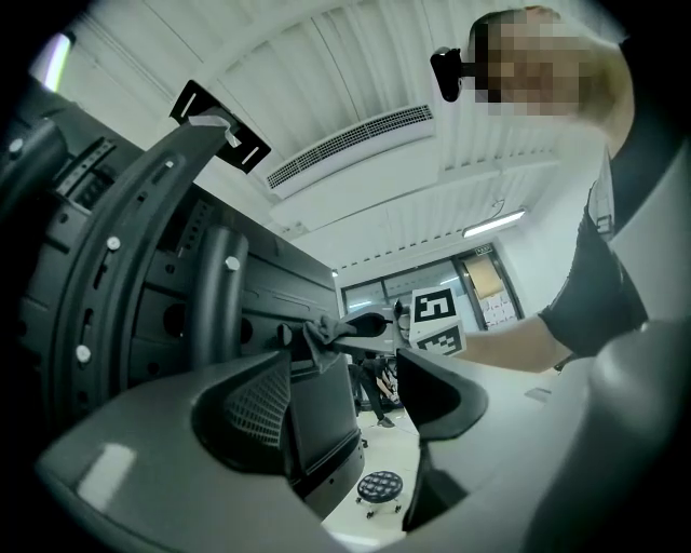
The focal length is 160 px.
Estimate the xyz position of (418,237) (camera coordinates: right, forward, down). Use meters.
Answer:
(1.385, 2.874, -0.679)

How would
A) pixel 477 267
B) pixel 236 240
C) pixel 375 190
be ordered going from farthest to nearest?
pixel 477 267
pixel 375 190
pixel 236 240

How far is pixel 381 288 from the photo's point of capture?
3.60 meters

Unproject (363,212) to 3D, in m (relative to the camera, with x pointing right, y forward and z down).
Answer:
(0.212, 1.776, -0.691)

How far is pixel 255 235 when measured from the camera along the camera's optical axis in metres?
0.36

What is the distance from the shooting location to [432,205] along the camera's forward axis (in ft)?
6.99

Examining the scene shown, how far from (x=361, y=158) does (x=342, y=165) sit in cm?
15.8

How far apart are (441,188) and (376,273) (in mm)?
2239

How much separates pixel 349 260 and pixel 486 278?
2.90 meters

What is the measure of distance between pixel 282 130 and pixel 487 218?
359.1 cm

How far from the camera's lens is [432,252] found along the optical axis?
305.4cm

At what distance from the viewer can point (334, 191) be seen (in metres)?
1.37

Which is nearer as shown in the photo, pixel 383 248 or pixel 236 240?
pixel 236 240

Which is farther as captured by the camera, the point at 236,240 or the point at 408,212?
the point at 408,212

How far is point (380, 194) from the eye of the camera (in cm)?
147.8

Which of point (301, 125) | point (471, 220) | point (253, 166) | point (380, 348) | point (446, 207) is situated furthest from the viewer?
point (471, 220)

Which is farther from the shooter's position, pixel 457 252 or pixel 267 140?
pixel 457 252

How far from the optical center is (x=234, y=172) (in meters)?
1.23

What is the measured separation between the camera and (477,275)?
2840 millimetres

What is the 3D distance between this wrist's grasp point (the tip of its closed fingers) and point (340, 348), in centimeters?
13.8

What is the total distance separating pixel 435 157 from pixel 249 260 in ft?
5.17

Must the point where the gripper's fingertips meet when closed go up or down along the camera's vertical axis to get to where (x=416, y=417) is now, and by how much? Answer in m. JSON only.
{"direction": "down", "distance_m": 0.020}

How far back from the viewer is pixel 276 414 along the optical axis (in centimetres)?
6.4

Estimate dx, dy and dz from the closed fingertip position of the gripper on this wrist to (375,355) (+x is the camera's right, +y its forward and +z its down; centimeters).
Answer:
(3.6, 10.8, 6.6)

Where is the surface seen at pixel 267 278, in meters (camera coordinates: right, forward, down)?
(-0.168, 0.336, 0.011)

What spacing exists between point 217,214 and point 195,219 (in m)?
0.09

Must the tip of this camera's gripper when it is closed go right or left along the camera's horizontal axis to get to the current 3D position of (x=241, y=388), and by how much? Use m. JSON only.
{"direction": "left", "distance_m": 0.044}
